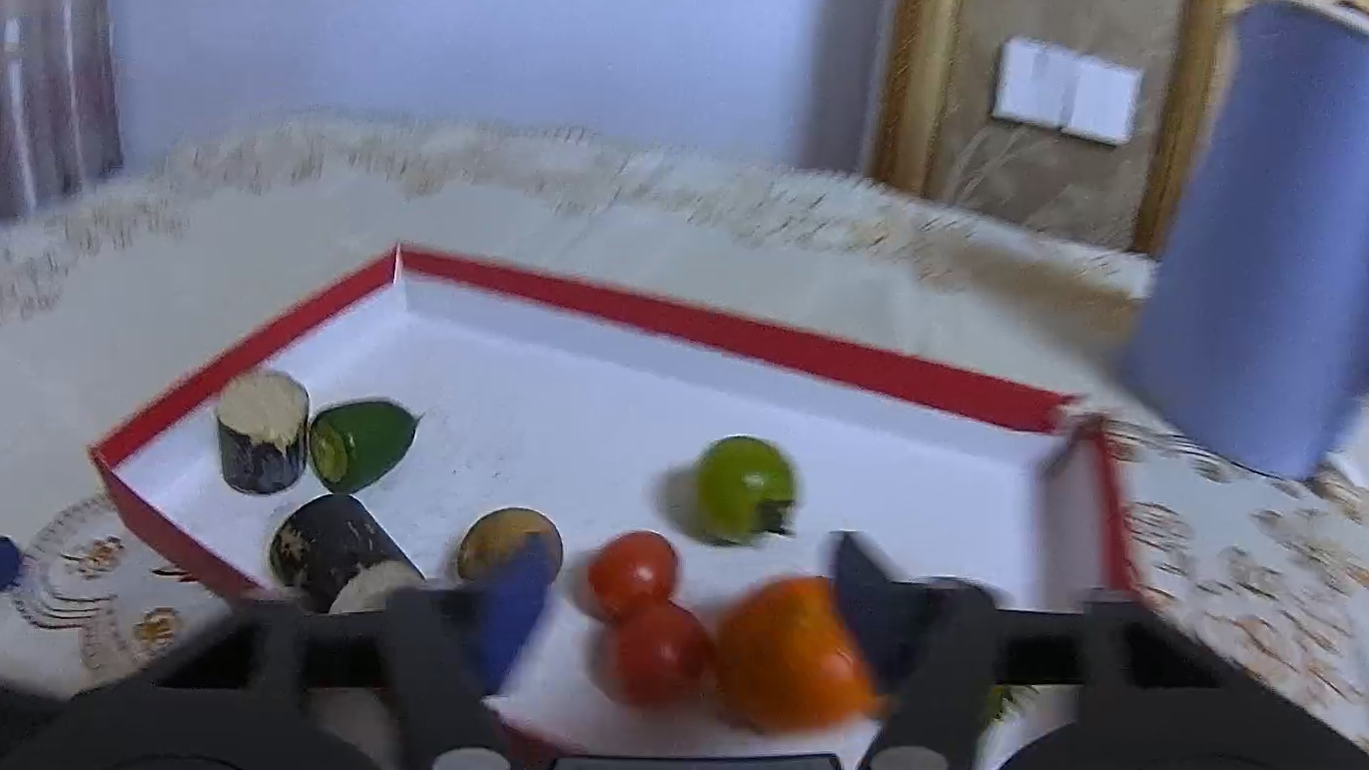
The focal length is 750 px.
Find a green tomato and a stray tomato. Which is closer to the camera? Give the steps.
Green tomato: at (747, 494), depth ≈ 22.3 cm
Stray tomato: at (636, 566), depth ≈ 19.9 cm
Compare the depths: 19.9 < 22.3
Answer: stray tomato
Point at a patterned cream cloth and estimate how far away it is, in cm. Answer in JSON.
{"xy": [87, 346], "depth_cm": 29.8}
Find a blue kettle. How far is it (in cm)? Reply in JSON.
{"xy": [1296, 246], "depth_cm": 25.8}
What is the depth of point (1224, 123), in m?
0.293
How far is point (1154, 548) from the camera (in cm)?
24.9
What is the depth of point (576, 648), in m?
0.197
